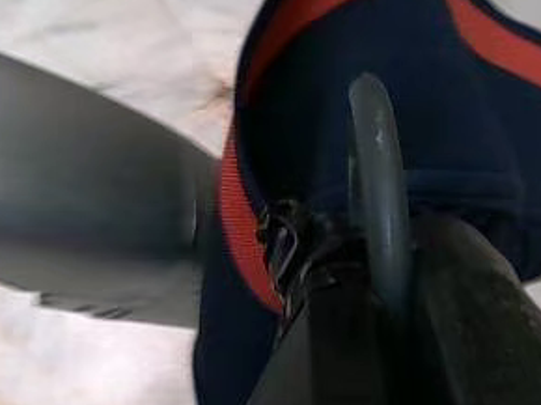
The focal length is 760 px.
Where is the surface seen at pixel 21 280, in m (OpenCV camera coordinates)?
(-0.099, 0.032, 0.307)

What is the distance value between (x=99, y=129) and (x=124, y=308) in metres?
0.09

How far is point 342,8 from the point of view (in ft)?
0.51

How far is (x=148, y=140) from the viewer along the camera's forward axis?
0.33 meters

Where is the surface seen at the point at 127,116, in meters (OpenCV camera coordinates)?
(-0.060, -0.035, 0.329)

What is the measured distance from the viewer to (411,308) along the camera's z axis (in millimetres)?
73

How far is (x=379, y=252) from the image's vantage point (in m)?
0.08

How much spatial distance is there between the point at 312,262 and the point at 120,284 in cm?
25.8

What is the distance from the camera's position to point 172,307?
0.37 metres

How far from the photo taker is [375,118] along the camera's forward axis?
0.280ft

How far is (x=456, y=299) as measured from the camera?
0.07m

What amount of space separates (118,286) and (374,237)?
0.876 ft

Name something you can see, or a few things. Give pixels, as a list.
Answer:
- dark hanger hook (372, 196)

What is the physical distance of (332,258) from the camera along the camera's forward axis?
0.266 ft
